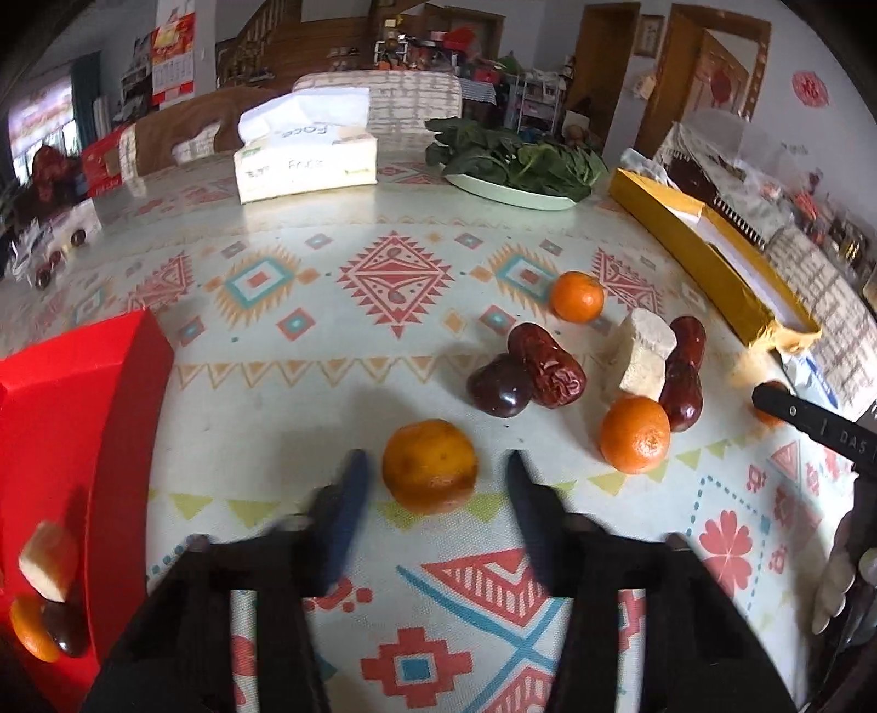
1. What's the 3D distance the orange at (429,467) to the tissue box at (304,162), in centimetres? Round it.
They're about 29 centimetres apart.
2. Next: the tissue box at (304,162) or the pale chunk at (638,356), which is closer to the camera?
The pale chunk.
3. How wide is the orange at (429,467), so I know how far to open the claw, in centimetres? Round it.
Best guess: 3 centimetres.
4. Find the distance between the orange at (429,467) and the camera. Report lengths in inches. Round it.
It's roughly 4 inches from the lens.
